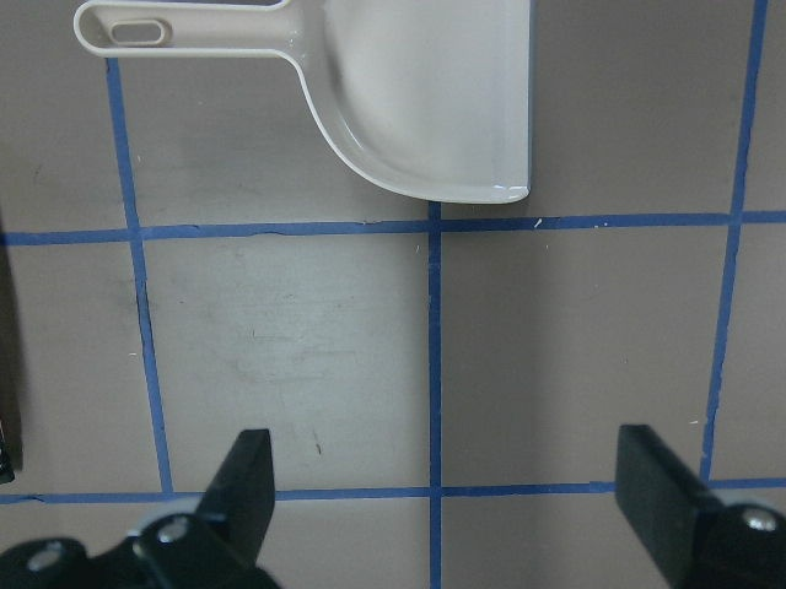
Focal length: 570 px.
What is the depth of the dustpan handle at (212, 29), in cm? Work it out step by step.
Actual size ≈ 13.6 cm
Edge pixels: (75, 29), (302, 29)
Size in the image = 302 - 75 = 227 px
Depth = focal length × actual size / size in the image = 570 × 13.6 / 227 = 34.1 cm
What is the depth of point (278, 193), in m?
0.448
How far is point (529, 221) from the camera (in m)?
0.454
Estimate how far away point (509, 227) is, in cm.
45.5
